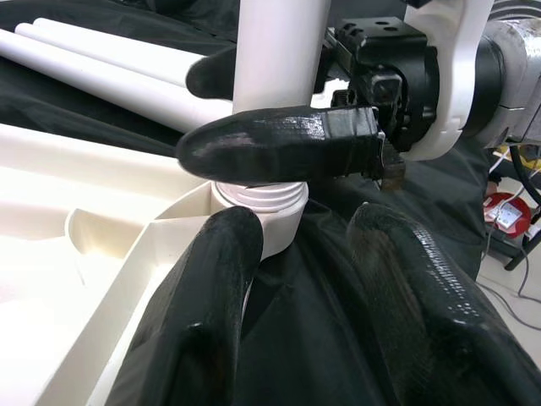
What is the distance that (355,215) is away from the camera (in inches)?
3.81

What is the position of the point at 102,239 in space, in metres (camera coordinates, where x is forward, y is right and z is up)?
(0.180, -0.091, -0.019)

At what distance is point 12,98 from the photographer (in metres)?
0.29

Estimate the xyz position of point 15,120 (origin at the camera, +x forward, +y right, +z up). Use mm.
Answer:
(263, -202, 64)

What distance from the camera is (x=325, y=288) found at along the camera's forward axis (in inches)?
7.30

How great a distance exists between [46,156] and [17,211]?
0.142ft

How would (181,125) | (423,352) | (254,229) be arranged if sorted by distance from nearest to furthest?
(423,352) → (254,229) → (181,125)

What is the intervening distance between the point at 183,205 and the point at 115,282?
54mm

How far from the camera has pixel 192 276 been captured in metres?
0.07

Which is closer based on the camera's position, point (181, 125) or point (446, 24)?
point (446, 24)

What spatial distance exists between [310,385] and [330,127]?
108mm

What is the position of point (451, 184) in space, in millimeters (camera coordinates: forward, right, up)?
(302, 154, 16)

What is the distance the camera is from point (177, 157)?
5.06 inches

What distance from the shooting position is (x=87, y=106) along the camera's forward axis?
297mm

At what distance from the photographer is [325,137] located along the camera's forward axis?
120mm

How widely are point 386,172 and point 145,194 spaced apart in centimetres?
15.4

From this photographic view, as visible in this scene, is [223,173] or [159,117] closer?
[223,173]

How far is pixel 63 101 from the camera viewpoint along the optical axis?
0.971 feet

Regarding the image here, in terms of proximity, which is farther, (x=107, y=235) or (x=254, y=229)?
(x=107, y=235)

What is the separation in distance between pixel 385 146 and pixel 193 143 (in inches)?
2.72

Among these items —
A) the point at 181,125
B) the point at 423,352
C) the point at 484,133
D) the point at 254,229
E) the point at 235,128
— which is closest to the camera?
the point at 423,352

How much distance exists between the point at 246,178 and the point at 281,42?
5.7 cm

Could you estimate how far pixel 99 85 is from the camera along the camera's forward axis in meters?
0.30
